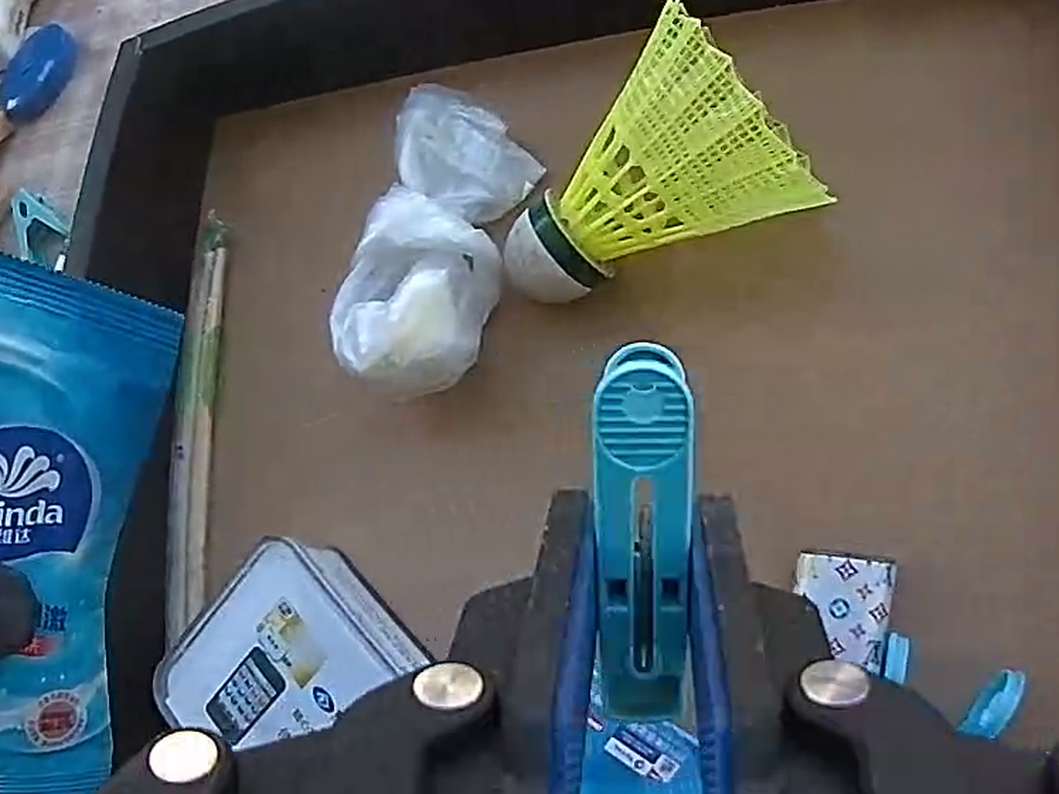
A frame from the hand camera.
Between the yellow birdie and the blue clip at pixel x=642, y=405, the object deeper in the scene is the yellow birdie.
